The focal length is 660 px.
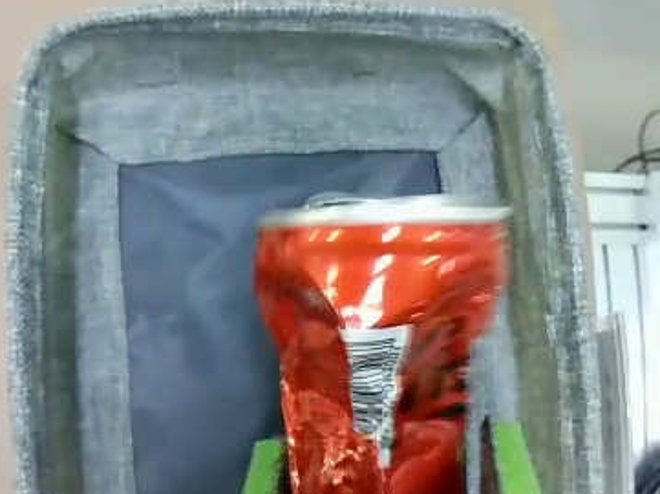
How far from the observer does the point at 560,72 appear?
0.374 metres

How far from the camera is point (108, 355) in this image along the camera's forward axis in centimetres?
29.8

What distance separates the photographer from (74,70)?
0.878 feet

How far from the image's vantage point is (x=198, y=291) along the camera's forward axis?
0.312 meters

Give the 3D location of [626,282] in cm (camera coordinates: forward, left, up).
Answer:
(50.1, -24.0, -2.5)

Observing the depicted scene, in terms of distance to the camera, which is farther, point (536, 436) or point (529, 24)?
point (529, 24)

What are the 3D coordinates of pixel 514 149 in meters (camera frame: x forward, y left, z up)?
(0.307, -0.088, 0.047)

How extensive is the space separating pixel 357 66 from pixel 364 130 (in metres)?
0.036

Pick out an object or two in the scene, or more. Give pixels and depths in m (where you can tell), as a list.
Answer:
- crushed can [384,451]: 0.117 m
- grey Can basket [46,304]

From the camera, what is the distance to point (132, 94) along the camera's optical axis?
29.9 centimetres

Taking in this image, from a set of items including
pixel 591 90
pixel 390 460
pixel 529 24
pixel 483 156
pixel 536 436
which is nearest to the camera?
pixel 390 460

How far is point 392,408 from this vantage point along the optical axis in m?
0.118

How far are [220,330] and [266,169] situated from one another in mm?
83

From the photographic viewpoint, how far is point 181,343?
30.6cm

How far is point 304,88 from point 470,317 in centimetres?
22.0

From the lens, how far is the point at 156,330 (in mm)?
305

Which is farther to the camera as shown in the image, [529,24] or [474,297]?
[529,24]

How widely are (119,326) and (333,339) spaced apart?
0.210m
